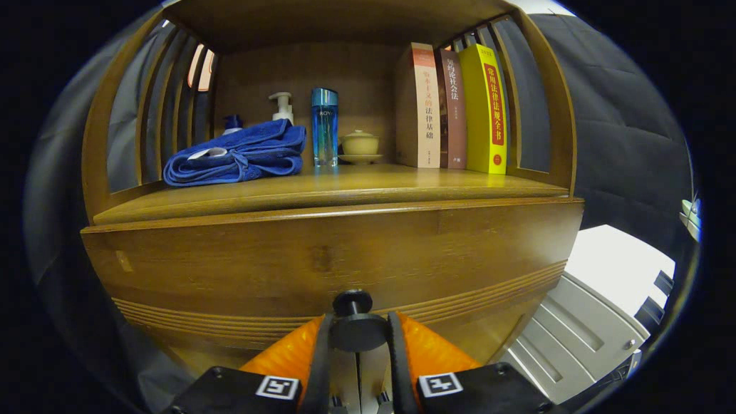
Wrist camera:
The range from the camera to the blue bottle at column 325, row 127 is 46 cm.
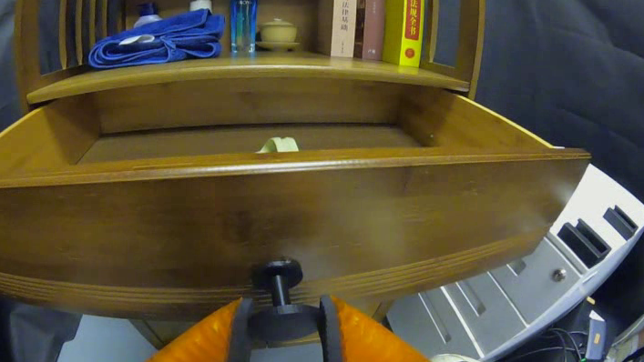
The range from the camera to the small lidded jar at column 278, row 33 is 51 cm.
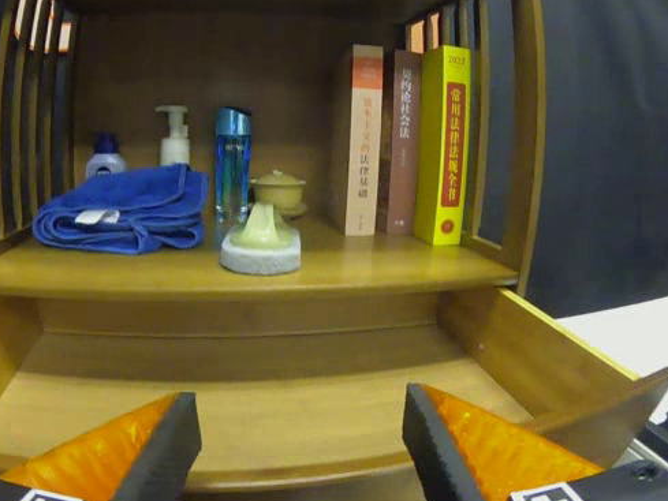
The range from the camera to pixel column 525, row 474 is 9 cm.
